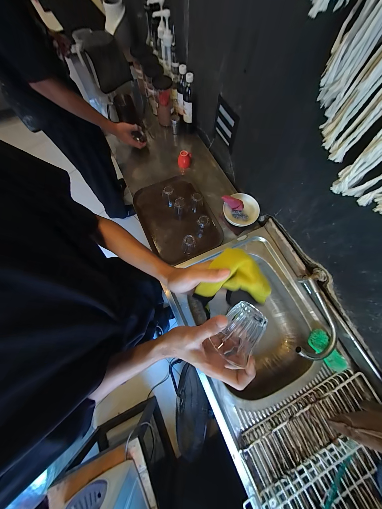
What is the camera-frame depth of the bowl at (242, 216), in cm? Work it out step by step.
Edges: (222, 210), (260, 210)
Physical size across the view ≈ 16.1 cm
Size in the image = 260 - 222 = 38 px
Focal length ≈ 180 px
Depth = focal length * physical size / size in the image = 180 * 16.1 / 38 = 76.3 cm
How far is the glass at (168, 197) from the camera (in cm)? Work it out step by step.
Edges: (170, 185), (168, 207)
Physical size across the view ≈ 9.4 cm
Size in the image = sqrt((170 - 168)^2 + (207 - 185)^2) = 22 px
Depth = focal length * physical size / size in the image = 180 * 9.4 / 22 = 76.9 cm
